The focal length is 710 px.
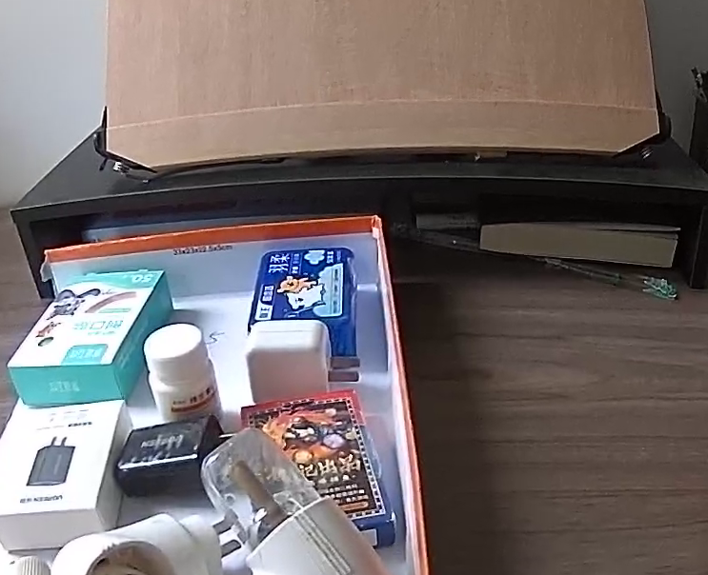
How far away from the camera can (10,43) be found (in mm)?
624

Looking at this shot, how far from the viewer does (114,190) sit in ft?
1.555

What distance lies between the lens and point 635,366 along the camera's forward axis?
1.292 feet

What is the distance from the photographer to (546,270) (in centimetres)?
49.0

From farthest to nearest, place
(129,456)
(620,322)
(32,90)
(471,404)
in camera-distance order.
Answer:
(32,90) → (620,322) → (471,404) → (129,456)

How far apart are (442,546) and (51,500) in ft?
0.576

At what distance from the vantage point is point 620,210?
0.470 metres

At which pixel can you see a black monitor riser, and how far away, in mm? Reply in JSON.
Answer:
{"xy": [364, 196], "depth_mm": 477}

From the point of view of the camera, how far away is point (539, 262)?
499 mm

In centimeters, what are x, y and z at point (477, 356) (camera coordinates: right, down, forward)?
(7.2, 3.9, 40.8)

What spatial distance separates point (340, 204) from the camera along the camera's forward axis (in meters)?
0.479

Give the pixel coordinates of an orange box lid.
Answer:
[408, 405]

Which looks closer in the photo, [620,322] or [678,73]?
[620,322]

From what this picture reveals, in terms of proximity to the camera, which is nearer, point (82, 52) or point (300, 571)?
point (300, 571)

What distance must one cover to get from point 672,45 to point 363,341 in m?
0.427

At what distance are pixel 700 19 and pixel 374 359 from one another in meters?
0.463

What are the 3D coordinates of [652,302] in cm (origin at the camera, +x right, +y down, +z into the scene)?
(20.1, 0.2, 45.4)

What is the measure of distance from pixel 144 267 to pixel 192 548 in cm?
26.2

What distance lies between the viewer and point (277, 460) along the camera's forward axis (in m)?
0.252
